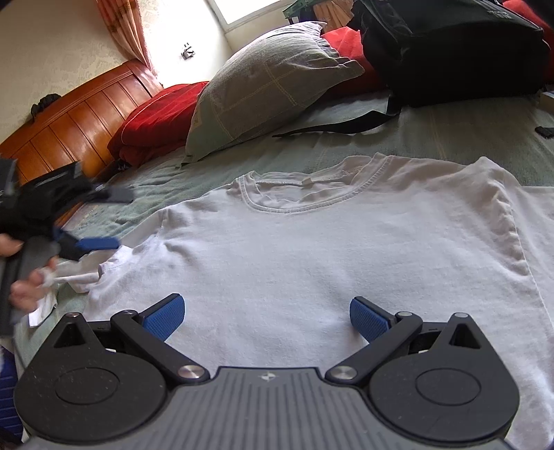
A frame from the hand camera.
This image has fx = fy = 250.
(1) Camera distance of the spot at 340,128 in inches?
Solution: 13.7
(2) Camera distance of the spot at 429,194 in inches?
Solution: 7.4
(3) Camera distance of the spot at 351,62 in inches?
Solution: 14.4
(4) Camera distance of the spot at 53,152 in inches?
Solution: 33.5
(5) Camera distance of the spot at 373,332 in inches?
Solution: 4.0
